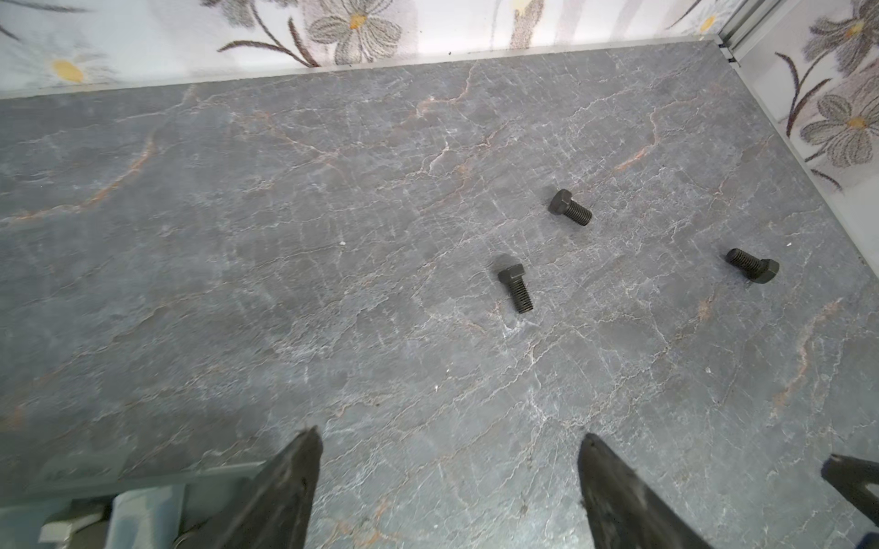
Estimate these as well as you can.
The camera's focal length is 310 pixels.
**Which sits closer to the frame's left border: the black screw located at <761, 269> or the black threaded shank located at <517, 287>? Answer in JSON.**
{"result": "the black threaded shank"}

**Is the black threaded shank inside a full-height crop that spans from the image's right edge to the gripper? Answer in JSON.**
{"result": "yes"}

